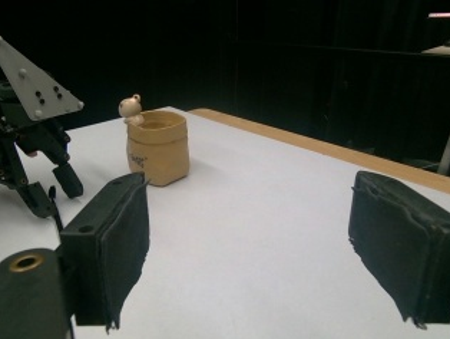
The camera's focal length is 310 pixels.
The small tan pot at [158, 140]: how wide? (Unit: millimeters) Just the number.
76
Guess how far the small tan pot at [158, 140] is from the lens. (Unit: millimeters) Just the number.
366
